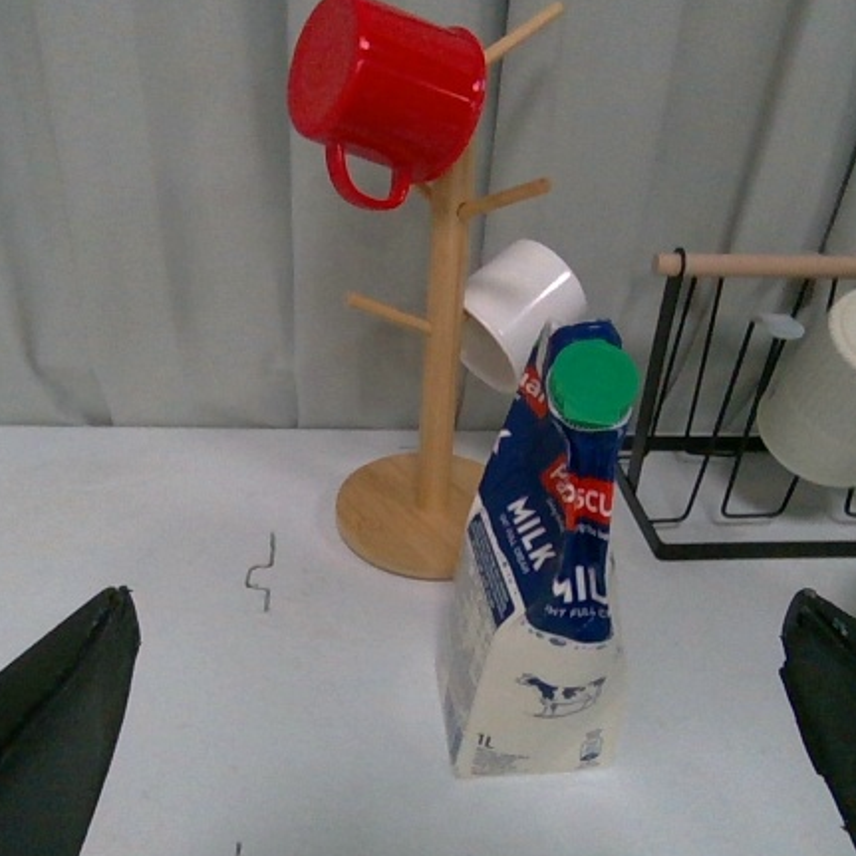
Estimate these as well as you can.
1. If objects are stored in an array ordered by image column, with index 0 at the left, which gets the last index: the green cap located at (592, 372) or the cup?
the green cap
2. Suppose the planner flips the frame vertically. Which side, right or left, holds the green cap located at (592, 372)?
right
